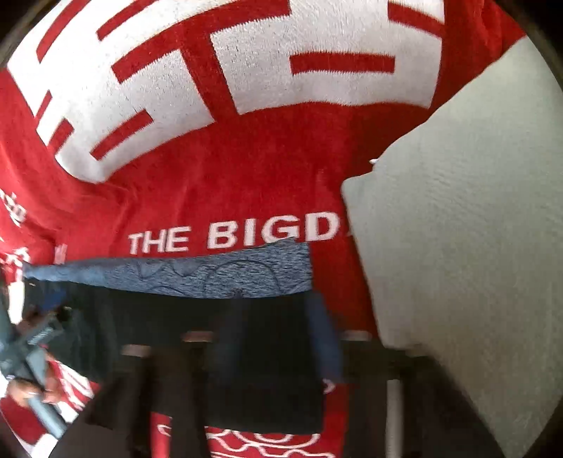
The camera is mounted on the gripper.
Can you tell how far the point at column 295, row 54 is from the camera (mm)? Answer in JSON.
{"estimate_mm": 123}

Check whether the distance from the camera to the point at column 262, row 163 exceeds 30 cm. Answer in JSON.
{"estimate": false}

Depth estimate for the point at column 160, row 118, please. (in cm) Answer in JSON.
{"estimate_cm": 16.7}

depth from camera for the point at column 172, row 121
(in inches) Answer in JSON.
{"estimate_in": 6.9}

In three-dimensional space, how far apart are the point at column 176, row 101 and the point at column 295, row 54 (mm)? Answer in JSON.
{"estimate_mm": 113}

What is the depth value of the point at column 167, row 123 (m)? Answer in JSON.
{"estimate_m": 0.176}

